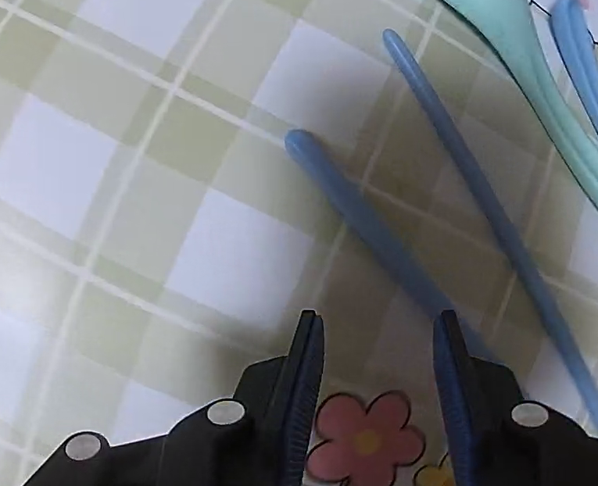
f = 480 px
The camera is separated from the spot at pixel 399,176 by 15.2 centimetres.
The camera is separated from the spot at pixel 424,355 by 15.3 centimetres.
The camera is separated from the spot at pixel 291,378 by 8.6 centimetres.
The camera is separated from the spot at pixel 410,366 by 15.2 centimetres.
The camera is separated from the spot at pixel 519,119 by 16.2 centimetres.
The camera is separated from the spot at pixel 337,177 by 14.6 centimetres.
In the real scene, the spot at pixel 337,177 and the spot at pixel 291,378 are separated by 7.6 centimetres, point to point.
